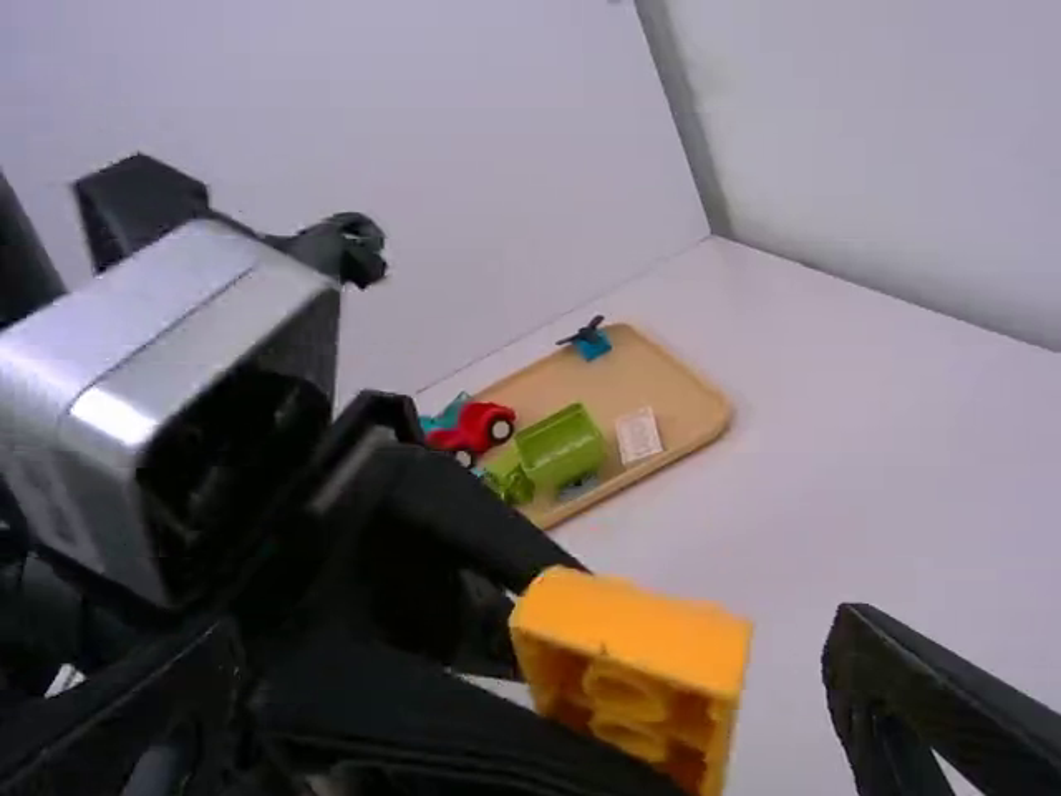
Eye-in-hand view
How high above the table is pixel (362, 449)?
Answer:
0.236 meters
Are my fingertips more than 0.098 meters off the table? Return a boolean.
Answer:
true
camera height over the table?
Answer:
0.298 meters
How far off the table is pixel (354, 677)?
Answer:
0.226 meters
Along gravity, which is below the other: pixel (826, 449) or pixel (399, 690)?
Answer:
pixel (826, 449)
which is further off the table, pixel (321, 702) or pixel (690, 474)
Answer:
pixel (321, 702)
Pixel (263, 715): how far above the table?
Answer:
0.231 meters
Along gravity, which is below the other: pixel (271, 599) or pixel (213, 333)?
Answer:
pixel (271, 599)
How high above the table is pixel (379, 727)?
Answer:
0.221 meters
